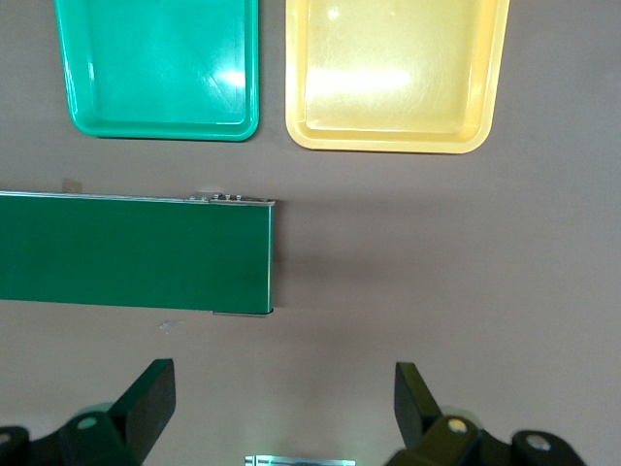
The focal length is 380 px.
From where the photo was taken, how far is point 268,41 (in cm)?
48.5

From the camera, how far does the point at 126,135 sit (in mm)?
502

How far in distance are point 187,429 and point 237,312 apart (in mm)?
302

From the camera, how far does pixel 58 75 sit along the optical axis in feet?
1.657

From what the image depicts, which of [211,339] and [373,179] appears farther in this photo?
[211,339]

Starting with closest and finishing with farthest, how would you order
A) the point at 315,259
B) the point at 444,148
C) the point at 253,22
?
the point at 253,22, the point at 444,148, the point at 315,259

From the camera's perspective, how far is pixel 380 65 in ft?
1.598

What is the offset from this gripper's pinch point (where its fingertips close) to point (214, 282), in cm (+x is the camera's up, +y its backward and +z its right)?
(-0.4, -33.9, -12.0)

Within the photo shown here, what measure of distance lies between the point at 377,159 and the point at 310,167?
9.4 centimetres

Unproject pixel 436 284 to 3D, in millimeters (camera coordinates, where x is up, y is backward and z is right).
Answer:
(-76, -569, 187)

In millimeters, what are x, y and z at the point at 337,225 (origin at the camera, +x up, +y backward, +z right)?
(13, -549, 35)

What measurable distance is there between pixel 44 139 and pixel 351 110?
0.436 m

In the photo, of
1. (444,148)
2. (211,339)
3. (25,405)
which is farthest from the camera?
(25,405)

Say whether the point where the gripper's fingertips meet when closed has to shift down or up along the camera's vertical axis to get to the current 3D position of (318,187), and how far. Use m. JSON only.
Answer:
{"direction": "up", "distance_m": 0.126}

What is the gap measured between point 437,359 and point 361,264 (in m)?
0.207

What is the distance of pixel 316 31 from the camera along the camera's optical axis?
1.568ft

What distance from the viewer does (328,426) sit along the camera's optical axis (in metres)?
0.646

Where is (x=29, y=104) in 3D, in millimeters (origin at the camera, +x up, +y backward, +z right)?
(181, -516, -394)

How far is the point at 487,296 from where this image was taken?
57.2 centimetres

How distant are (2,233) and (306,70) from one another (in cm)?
45.5

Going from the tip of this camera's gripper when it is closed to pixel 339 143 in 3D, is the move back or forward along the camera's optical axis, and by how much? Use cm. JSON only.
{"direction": "forward", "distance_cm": 33.0}

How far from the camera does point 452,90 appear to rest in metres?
0.493

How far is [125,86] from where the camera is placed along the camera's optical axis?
0.505 metres

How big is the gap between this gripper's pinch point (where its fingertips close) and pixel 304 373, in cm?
48.5

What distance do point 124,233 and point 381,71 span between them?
1.301ft

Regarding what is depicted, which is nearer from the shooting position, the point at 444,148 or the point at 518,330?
the point at 444,148

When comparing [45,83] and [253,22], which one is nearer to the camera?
[253,22]
